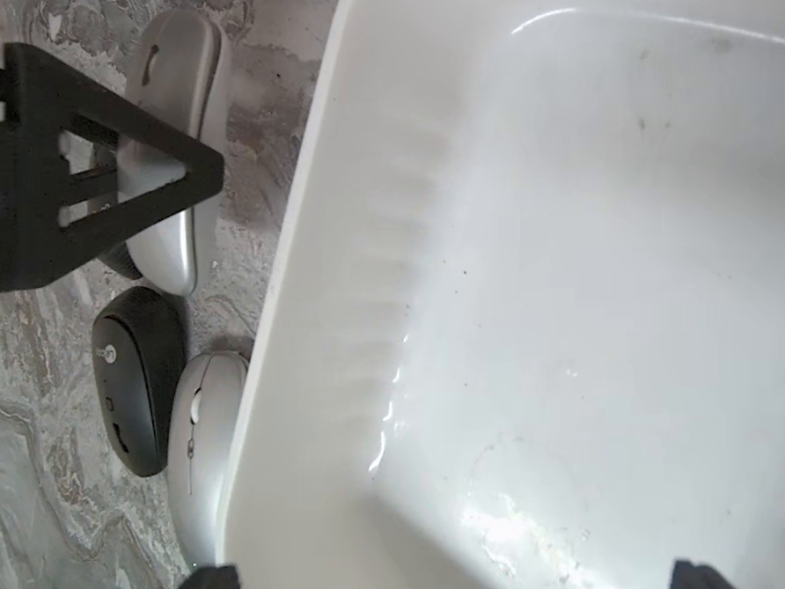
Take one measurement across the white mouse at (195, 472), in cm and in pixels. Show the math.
Real span ≈ 9.6 cm
Edges: (183, 554), (215, 351)
Apparent span = √((215 − 183)² + (554 − 351)²) = 206 px
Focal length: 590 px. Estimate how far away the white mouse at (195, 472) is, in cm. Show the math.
Depth = focal length × real span ÷ apparent span = 590 × 9.6 ÷ 206 = 27.5 cm
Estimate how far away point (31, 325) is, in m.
0.437
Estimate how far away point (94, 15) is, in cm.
38.8
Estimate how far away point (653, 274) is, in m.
0.183
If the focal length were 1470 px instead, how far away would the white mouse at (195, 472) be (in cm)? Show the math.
Depth = focal length × real span ÷ apparent span = 1470 × 9.6 ÷ 206 = 68.5 cm
